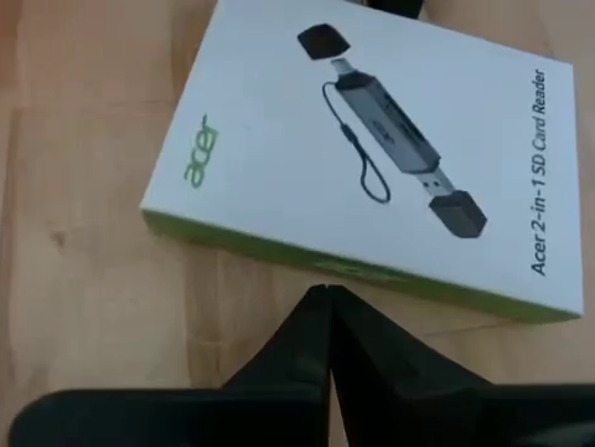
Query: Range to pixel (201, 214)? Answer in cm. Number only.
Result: 9.5
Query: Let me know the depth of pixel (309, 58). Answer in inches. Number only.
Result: 4.5
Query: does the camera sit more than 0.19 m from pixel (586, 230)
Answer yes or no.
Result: no
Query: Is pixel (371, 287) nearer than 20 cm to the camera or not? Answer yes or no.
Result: yes
